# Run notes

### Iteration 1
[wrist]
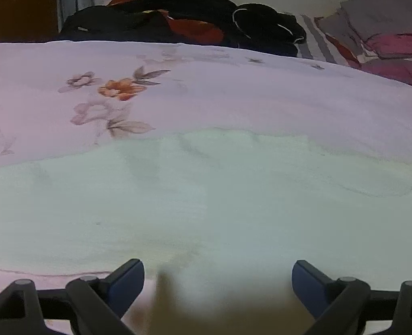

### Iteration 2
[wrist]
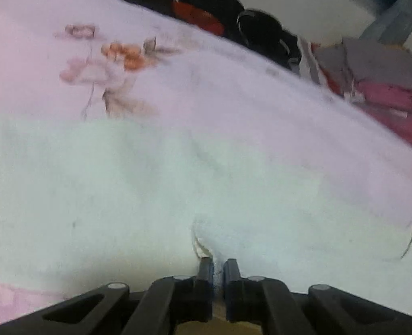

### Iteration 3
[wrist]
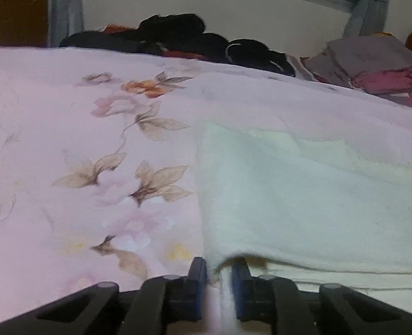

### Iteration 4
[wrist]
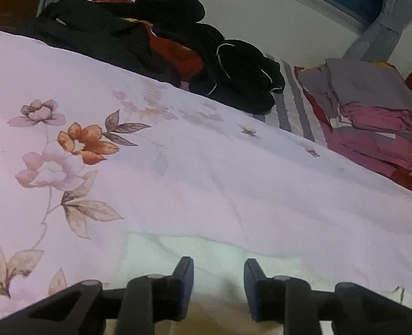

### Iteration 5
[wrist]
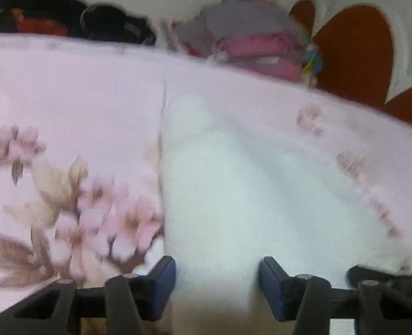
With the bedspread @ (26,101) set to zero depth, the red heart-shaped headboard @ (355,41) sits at 0.967 meters.
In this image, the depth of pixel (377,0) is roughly 1.097 meters.
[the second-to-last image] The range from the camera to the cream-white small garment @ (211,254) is 0.223 meters.
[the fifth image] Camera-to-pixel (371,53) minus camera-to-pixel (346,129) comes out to 0.639 meters.
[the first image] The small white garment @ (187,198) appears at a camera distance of 0.235 meters.
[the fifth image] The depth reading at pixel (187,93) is 0.364 meters.
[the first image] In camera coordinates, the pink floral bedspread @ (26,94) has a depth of 0.340 meters.
